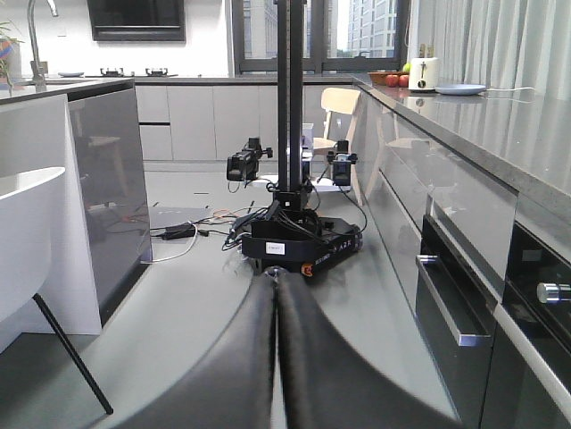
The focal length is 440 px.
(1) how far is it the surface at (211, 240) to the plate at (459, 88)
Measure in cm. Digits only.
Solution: 152
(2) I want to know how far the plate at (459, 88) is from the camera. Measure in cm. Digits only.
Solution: 204
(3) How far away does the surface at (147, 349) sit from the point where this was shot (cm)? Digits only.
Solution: 162
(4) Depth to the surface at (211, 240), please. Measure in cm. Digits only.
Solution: 255
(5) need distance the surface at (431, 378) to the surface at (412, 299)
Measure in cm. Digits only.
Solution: 30
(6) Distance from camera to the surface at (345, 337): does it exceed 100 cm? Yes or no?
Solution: yes
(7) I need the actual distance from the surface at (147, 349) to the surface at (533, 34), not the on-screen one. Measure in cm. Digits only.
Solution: 213
